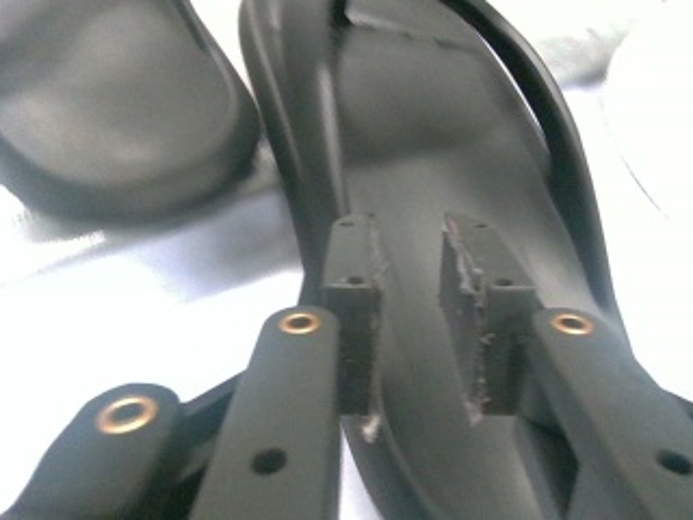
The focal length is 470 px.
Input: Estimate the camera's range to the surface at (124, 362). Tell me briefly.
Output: 151 millimeters, roughly.
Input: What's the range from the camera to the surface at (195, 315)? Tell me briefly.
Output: Roughly 162 millimeters from the viewpoint.
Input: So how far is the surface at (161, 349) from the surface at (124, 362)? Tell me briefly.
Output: Estimated: 11 millimeters.
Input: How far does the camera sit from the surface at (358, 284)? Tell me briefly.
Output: 83 millimeters.
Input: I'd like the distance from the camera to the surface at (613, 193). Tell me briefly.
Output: Close to 209 millimeters.
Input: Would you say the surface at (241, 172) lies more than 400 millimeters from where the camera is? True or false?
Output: false
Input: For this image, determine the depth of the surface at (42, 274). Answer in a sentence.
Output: The depth is 169 millimeters.
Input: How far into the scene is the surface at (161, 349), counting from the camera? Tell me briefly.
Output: Somewhere near 154 millimeters.
